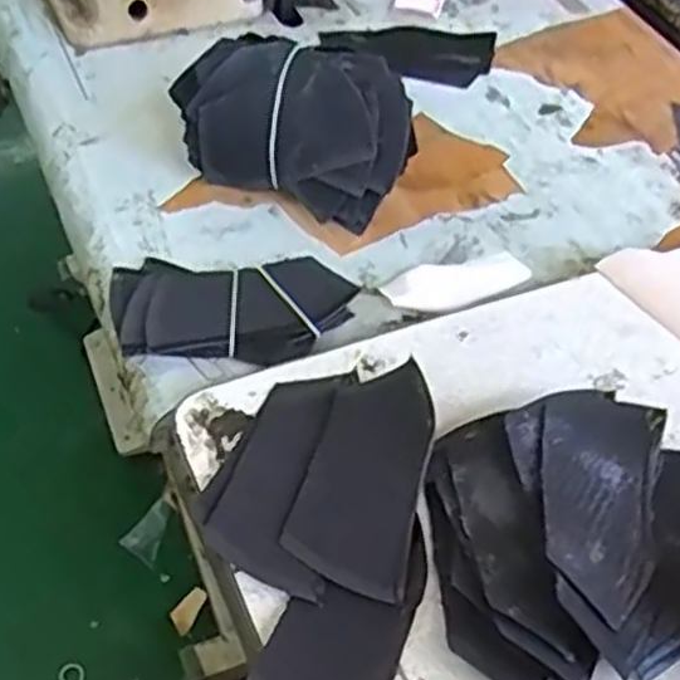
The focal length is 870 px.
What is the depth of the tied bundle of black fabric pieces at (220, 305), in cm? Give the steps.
Opposite edges: (109, 313), (349, 311)
Physical size: about 14.4 cm
Size in the image = sqrt((349 - 109)^2 + (313 - 311)^2) = 240 px
Distance = focal length * physical size / size in the image = 870 * 14.4 / 240 = 52.2 cm
